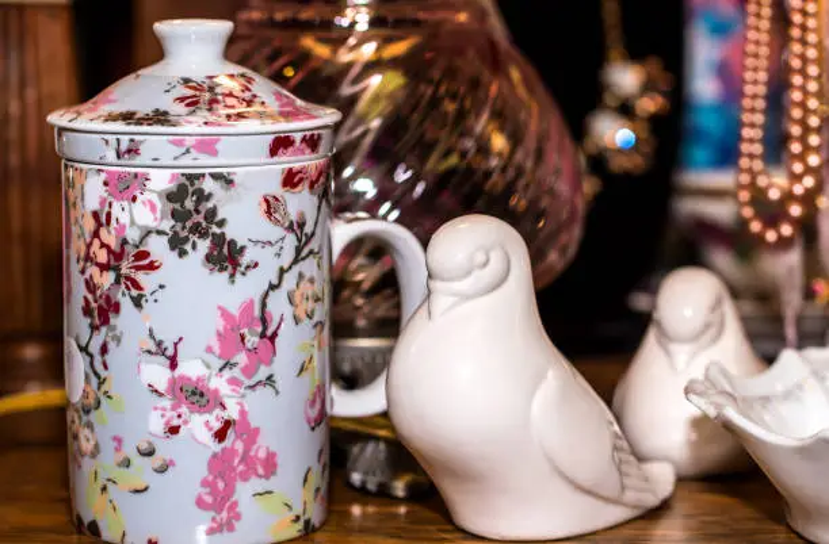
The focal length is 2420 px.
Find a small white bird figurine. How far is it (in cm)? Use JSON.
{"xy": [508, 402], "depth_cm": 70.3}
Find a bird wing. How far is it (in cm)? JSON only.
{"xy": [587, 440], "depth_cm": 71.7}
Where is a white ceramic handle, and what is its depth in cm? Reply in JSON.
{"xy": [408, 302], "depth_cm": 75.2}
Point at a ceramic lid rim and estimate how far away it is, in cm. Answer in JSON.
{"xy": [190, 129], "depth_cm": 69.1}
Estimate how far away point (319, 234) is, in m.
0.730
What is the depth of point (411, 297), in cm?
75.1
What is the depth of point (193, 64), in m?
0.716
